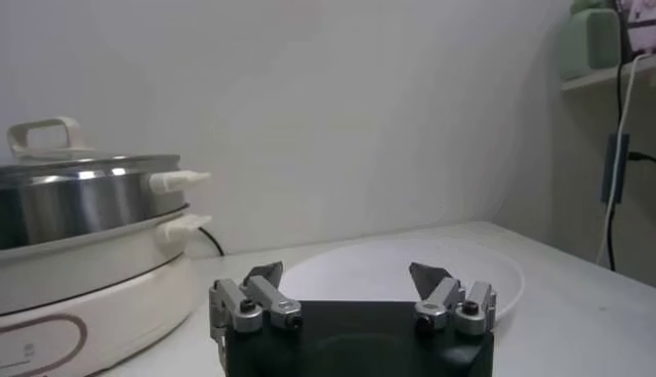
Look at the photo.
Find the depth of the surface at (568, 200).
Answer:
0.809 m
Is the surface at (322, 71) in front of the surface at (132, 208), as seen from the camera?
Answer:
no
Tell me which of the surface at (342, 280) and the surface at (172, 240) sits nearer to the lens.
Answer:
the surface at (172, 240)
